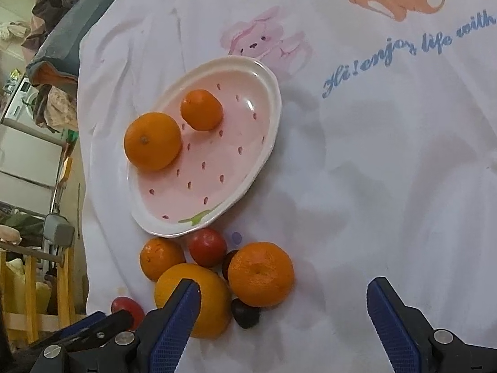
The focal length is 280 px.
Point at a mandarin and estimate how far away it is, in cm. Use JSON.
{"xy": [260, 273], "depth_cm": 17.6}
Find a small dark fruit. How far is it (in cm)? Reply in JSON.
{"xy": [245, 313], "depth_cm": 18.9}
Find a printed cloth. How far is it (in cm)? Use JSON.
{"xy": [474, 180], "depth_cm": 14.8}
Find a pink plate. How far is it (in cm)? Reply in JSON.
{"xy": [265, 151], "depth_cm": 20.9}
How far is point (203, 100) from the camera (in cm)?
24.6
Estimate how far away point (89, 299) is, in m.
0.271
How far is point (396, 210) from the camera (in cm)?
15.8
